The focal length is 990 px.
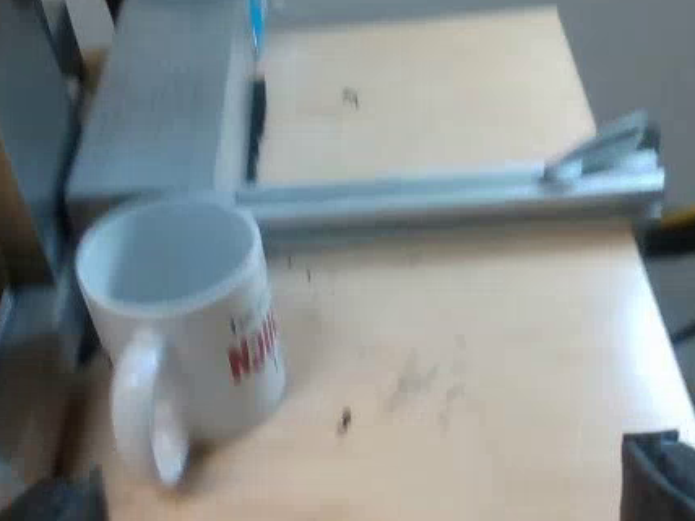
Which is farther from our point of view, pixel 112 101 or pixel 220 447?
pixel 112 101

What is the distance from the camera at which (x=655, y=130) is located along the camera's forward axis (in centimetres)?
57.1

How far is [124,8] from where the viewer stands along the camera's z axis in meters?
0.66

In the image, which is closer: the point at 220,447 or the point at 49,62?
the point at 220,447

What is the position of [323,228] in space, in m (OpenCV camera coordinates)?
(-0.013, -0.018, 0.560)

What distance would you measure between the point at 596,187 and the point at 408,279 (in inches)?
4.55

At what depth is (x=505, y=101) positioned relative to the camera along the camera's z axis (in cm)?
67.6

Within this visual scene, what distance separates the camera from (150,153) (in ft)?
1.71

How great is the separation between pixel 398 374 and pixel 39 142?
20.8 centimetres

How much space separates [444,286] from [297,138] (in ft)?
0.59

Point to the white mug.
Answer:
[185, 330]

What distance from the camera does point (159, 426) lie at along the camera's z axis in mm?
428

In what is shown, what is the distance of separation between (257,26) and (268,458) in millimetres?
384

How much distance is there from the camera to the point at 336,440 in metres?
0.46

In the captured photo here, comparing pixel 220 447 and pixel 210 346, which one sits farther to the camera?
pixel 220 447

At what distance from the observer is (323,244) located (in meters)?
0.56

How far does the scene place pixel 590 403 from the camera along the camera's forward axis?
0.47 m

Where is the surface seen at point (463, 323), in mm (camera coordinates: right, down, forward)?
(60, 33, 513)
